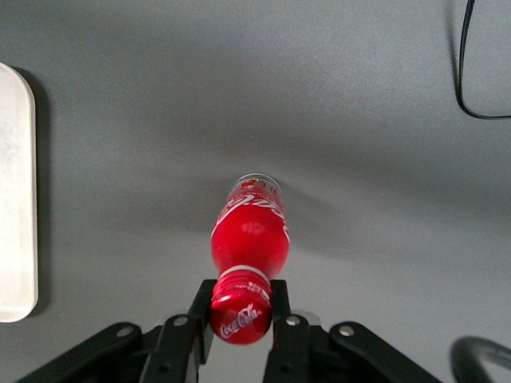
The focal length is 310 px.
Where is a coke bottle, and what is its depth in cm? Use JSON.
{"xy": [249, 232], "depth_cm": 16.7}
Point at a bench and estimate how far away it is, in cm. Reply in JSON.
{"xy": [359, 120], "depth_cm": 28.5}
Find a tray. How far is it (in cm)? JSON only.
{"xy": [16, 199], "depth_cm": 30.2}
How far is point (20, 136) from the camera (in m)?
0.29
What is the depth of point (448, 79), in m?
0.28
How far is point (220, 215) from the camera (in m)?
0.19
